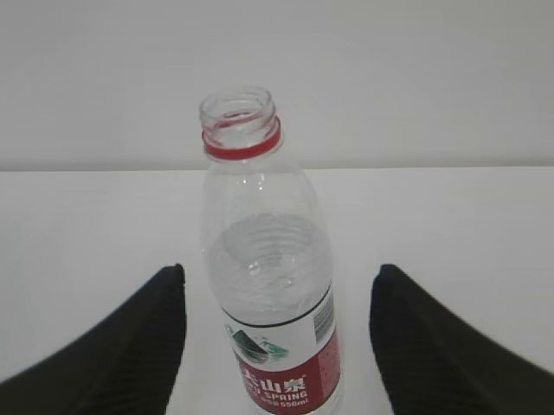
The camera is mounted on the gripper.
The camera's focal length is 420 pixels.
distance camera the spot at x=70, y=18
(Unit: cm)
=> Its depth is about 42.9 centimetres.
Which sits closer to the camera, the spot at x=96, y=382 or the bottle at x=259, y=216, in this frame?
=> The spot at x=96, y=382 is closer.
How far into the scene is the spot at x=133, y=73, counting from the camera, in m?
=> It's 0.460 metres away.
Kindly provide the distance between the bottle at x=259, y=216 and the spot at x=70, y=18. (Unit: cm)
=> I get 37.3 centimetres.
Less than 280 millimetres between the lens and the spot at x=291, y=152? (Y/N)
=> N
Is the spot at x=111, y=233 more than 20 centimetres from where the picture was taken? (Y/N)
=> Y
